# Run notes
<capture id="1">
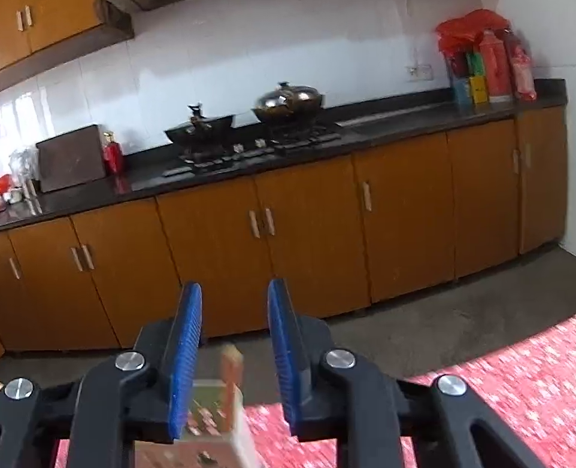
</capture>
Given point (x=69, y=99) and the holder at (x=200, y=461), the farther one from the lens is point (x=69, y=99).
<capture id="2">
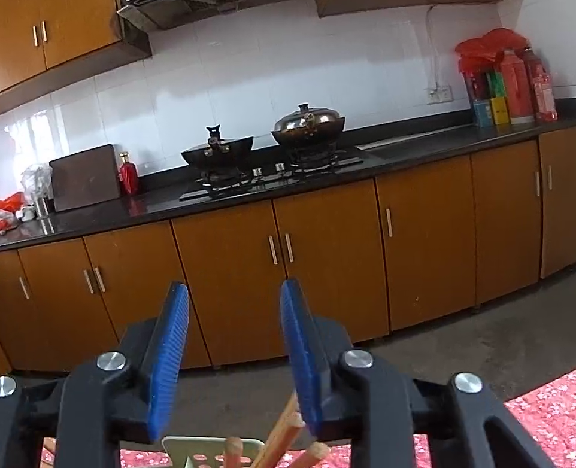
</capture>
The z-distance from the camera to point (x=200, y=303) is 1.3 meters.
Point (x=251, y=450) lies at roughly 0.2 meters from the camera.
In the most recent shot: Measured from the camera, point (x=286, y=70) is 1.6 meters away.
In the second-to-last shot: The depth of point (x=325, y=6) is 1.6 meters.
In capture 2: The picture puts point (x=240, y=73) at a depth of 1.6 meters.
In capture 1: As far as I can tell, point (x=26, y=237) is 1.2 meters from the camera.
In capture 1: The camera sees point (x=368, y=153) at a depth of 1.3 meters.
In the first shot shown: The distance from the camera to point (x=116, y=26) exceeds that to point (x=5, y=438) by 1.2 meters.
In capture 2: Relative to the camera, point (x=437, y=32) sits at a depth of 1.6 meters.
